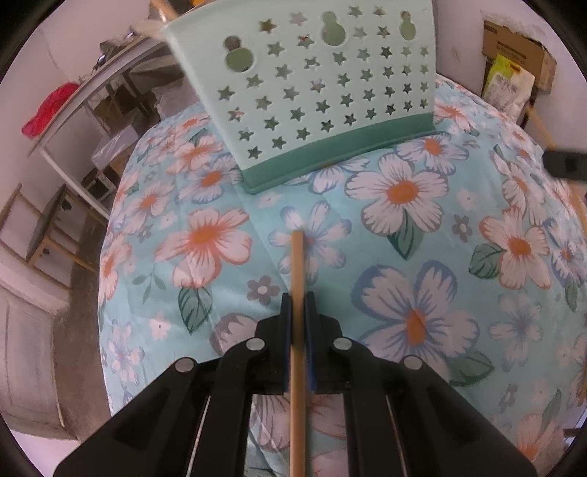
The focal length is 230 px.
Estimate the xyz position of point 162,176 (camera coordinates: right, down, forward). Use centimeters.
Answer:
(-13.8, -7.4, 20.0)

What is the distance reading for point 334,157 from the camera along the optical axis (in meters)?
0.15

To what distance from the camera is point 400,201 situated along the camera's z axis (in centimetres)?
12.5

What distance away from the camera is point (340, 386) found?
2.55 inches

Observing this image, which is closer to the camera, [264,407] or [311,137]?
[264,407]

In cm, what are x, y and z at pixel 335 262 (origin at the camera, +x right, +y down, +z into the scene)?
(2.2, 0.8, 11.9)

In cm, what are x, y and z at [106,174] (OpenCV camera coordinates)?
(-125.2, -49.1, 106.4)

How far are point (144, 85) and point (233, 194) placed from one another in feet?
6.25

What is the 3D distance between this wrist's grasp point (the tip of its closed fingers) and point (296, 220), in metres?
0.05

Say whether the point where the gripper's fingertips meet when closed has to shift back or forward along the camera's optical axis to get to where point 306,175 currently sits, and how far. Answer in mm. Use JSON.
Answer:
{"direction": "forward", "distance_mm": 24}

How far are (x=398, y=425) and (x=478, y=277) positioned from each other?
3.61 inches

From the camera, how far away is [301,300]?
110 mm

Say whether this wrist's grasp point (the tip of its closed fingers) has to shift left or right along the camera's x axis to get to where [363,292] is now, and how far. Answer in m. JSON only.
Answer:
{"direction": "right", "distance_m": 0.035}

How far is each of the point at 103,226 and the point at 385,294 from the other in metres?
1.53

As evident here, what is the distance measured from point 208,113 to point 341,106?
0.09 m

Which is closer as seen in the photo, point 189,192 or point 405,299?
point 405,299

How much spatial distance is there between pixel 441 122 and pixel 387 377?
8.65 inches

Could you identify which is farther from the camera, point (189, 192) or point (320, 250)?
point (189, 192)

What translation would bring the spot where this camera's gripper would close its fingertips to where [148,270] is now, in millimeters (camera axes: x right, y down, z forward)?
(-103, -18, 6)

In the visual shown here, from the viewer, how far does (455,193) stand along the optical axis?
0.392 feet

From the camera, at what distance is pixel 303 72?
10.5 cm

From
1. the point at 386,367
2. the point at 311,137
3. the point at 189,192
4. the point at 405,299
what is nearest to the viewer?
the point at 386,367

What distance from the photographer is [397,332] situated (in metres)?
0.09

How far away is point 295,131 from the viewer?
13.9 centimetres

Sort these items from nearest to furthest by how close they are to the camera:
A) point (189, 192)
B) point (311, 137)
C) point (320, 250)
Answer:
point (320, 250), point (311, 137), point (189, 192)

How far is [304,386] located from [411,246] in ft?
0.30

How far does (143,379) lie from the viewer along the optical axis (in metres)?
0.10
